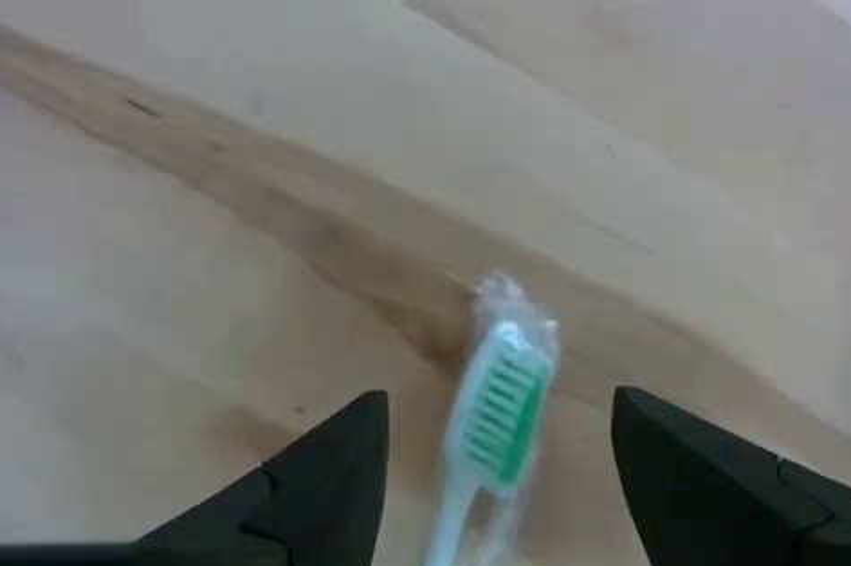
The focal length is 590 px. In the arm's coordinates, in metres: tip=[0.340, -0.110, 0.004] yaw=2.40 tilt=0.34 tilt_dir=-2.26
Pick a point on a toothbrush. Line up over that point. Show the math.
Toothbrush: at (493, 422)
Where the gripper would land: (510, 414)
Gap right in the image ≈ -0.003 m
Gap up in the image ≈ -0.001 m
Image right, in the arm's axes = (cos(yaw), sin(yaw)) = (cos(2.40), sin(2.40)) = (-0.737, 0.675)
Image up, in the arm's axes = (-sin(yaw), cos(yaw)) = (-0.675, -0.737)
Move = gap right · image right + gap up · image up = -0.003 · (-0.737, 0.675) + (-0.001) · (-0.675, -0.737) = (0.003, -0.001) m
Target = tip + move = (0.340, -0.110) + (0.003, -0.001) = (0.343, -0.111) m
Length of the move = √(0.003² + (-0.001)²) = 0.003 m
Already lined up (within 0.02 m)? 0.003 < 0.02, so yes
